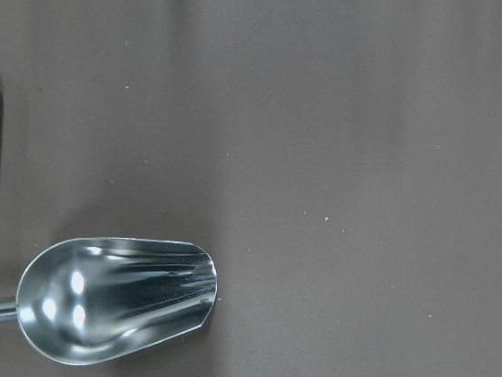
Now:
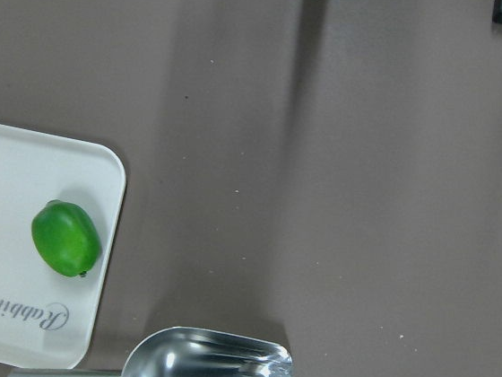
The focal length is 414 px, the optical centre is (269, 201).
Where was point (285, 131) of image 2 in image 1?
[171, 8]
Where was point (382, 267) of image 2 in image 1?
[300, 146]
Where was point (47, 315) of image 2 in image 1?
out of view
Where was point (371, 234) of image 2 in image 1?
[283, 111]
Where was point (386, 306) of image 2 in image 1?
[310, 186]
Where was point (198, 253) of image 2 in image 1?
[96, 162]
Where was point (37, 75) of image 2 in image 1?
out of view
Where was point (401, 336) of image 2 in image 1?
[329, 215]
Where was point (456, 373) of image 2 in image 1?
[392, 245]
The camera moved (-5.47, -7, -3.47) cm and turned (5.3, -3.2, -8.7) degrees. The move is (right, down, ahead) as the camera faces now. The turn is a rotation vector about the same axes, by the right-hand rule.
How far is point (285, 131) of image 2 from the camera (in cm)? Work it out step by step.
In image 1: (171, 8)
Lens distortion: small
Without the rotation = (171, 8) rotated by (-5.3, 3.2, 8.7) degrees = (224, 44)
Parallax in y = 44 - 131 = -87 px
Pixels from centre = 44 - 201 = -157 px
Depth = (focal length * move down - pixels from centre * move ahead) / parallax = (414 * (-7) - (-157) * (-3.47)) / (-87) = (-2898 - 544.79) / (-87) = -3442.79 / (-87) = 39.6 cm
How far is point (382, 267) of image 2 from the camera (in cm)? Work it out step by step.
In image 1: (300, 146)
Lens distortion: small
Without the rotation = (300, 146) rotated by (-5.3, 3.2, 8.7) degrees = (328, 191)
Parallax in y = 191 - 267 = -76 px
Pixels from centre = 191 - 201 = -10 px
Depth = (focal length * move down - pixels from centre * move ahead) / parallax = (414 * (-7) - (-10) * (-3.47)) / (-76) = (-2898 - 34.7) / (-76) = -2932.7 / (-76) = 38.6 cm
